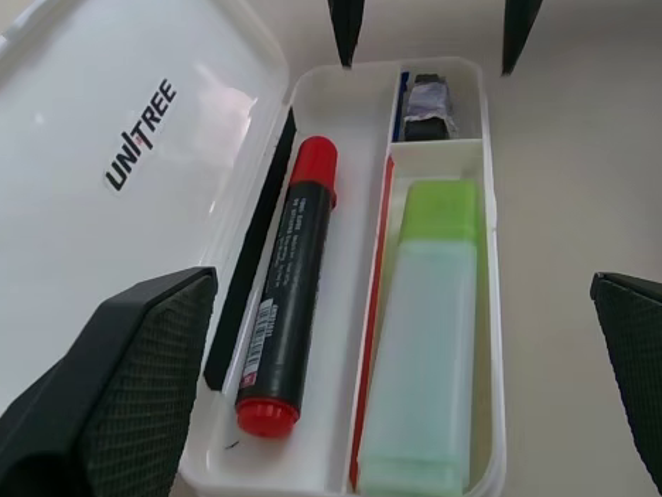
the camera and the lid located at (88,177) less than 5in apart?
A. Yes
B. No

B.

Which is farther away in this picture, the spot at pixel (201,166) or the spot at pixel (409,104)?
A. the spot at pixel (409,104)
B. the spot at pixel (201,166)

A.

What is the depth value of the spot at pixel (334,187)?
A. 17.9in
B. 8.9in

B.

